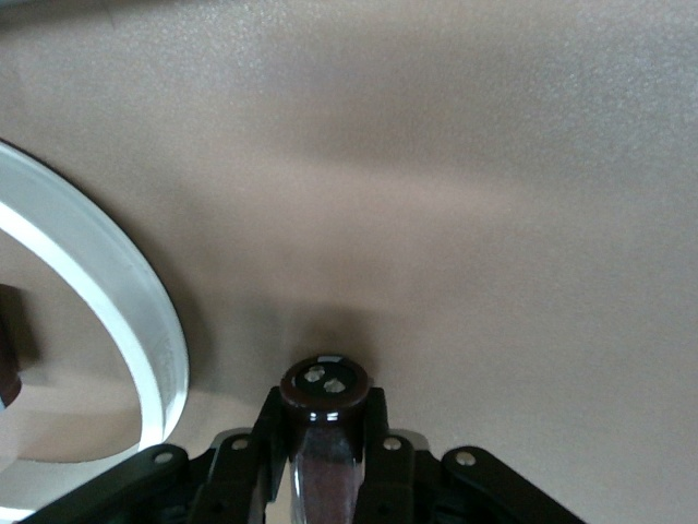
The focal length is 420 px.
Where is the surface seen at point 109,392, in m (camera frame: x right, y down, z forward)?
(-0.101, 0.052, 0.174)

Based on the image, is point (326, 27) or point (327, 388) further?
point (327, 388)

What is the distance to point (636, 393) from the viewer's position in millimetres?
154

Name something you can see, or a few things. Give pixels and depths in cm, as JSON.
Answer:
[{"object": "dark electrolytic capacitor", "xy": [324, 396], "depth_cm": 13.5}]

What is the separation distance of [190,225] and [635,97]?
0.13 metres

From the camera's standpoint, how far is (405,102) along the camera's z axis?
115 millimetres

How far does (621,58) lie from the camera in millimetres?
107

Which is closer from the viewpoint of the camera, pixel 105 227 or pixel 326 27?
pixel 326 27

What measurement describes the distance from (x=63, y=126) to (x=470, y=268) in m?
0.13

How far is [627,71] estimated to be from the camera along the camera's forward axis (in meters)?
0.11

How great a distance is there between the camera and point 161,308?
0.473 feet

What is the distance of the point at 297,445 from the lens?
136mm

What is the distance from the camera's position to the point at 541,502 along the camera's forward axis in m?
0.09

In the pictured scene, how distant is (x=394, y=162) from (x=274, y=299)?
2.45 inches

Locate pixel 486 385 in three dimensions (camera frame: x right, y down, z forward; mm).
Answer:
(50, 44, 157)

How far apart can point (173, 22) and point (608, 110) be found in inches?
4.64

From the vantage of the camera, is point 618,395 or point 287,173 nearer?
point 287,173

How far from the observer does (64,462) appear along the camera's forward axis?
0.643ft
